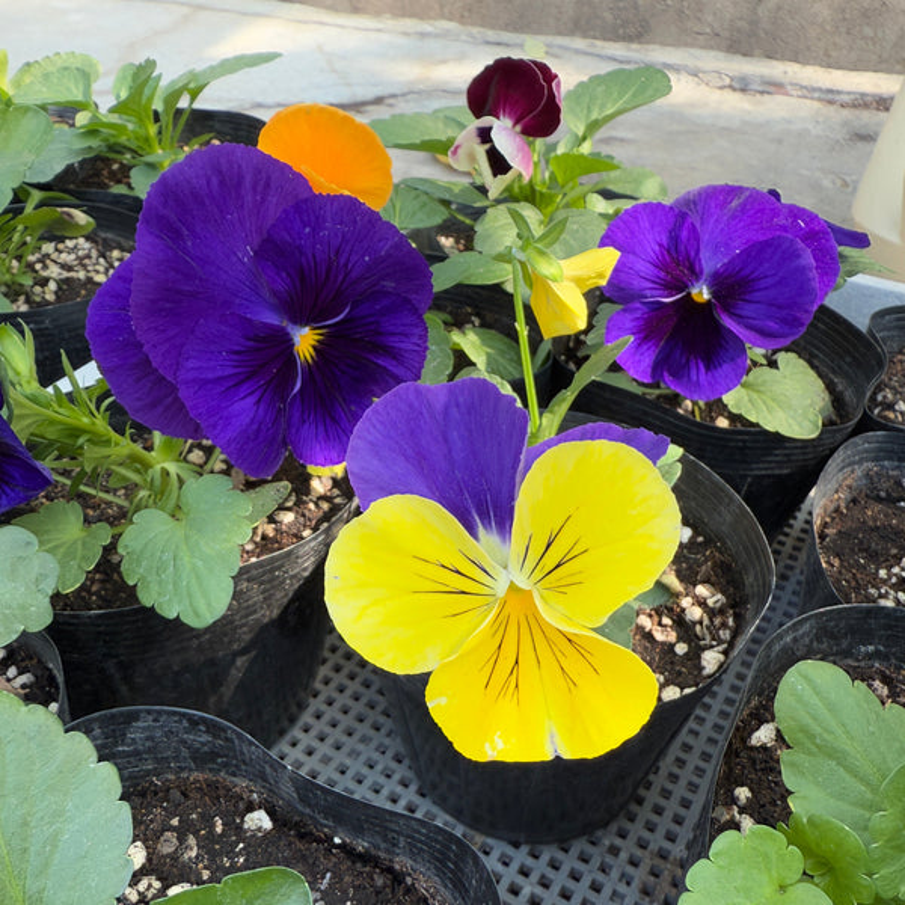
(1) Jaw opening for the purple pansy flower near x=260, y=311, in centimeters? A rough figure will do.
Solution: 7 cm
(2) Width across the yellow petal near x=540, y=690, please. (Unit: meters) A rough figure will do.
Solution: 0.04 m
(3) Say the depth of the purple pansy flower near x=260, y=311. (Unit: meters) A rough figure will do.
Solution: 0.34 m
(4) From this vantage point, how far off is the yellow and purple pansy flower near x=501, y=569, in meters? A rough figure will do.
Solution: 0.30 m
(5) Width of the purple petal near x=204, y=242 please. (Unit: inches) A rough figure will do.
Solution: 2 in
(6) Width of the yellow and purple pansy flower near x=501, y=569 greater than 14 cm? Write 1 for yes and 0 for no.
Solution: 0
